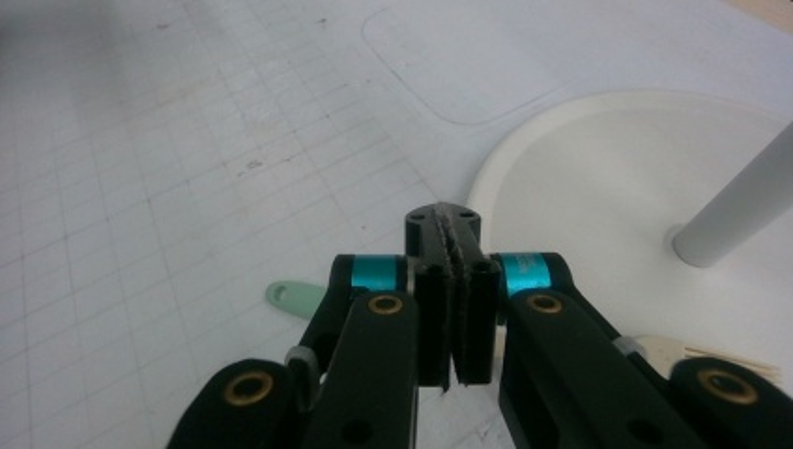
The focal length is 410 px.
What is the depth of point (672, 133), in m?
0.216
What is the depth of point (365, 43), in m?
0.298
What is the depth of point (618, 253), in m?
0.183
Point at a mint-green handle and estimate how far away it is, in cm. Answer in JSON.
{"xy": [296, 296], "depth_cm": 19.0}
